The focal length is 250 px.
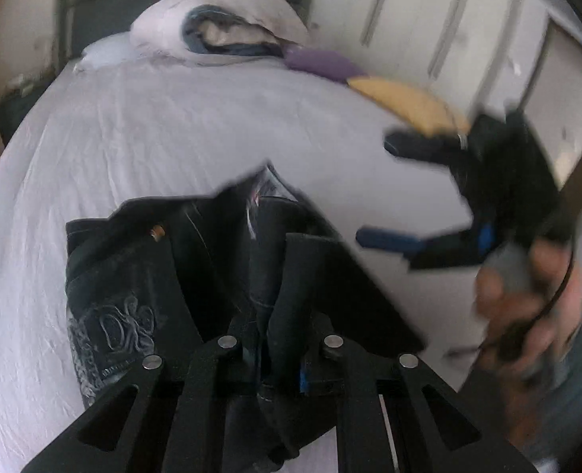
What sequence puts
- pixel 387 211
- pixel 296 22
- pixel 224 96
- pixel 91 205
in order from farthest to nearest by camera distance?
pixel 296 22, pixel 224 96, pixel 387 211, pixel 91 205

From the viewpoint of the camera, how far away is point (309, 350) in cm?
7.6

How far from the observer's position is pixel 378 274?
1.026ft

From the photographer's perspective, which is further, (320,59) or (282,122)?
(320,59)

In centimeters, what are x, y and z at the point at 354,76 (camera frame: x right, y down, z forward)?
(27.3, -66.8, 84.6)

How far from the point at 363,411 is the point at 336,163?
46.2 centimetres

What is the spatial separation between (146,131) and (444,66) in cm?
249.8

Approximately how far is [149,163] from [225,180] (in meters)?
0.148

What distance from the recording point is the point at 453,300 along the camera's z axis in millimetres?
311

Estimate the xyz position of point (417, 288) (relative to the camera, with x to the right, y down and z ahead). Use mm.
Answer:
(182, 75, 314)

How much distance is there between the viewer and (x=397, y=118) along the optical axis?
74.2cm

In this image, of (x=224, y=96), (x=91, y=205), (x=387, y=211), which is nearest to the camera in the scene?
(x=91, y=205)

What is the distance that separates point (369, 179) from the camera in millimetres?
453

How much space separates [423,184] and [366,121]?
28.8 centimetres

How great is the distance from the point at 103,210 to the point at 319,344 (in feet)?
1.160

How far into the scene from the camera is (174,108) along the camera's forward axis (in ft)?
1.654

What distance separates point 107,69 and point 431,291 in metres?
1.401

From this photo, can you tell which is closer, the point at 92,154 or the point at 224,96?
the point at 92,154

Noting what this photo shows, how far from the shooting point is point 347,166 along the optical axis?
464 mm

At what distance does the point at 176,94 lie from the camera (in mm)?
561

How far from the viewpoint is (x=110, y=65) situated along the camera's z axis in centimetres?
70.2

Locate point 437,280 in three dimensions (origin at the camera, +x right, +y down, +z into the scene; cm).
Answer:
(22.9, 7.0, 33.0)

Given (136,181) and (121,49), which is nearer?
(136,181)
